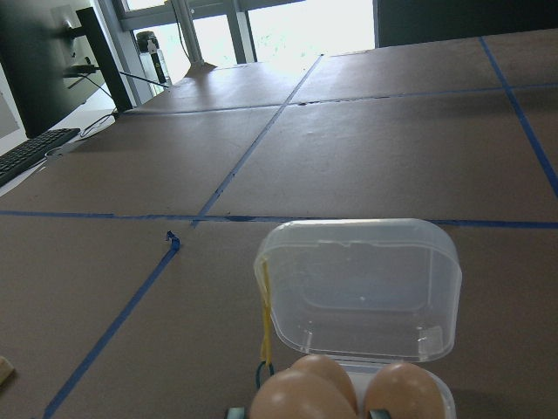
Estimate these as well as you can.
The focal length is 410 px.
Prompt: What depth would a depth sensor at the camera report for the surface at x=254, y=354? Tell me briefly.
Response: Roughly 12.5 in from the viewpoint.

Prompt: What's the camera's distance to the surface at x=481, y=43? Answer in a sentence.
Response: That's 37.3 in.

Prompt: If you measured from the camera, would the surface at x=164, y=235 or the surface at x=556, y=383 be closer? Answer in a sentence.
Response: The surface at x=556, y=383 is the nearer one.

